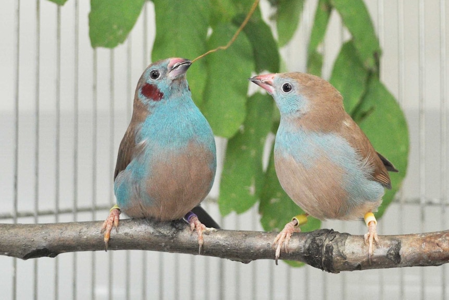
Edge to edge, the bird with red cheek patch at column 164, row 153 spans 4.0 cm.
